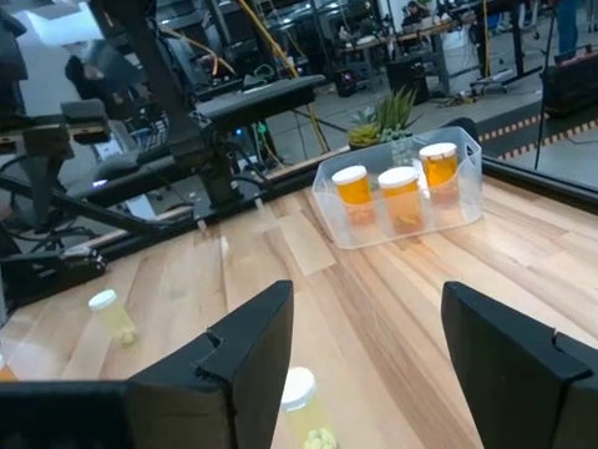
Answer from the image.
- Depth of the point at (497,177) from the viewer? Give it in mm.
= 538
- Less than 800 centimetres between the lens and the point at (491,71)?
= yep
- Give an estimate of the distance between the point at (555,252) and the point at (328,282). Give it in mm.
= 229
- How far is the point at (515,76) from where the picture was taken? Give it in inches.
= 155.2
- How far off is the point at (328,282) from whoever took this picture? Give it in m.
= 0.445
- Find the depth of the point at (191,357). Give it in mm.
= 66
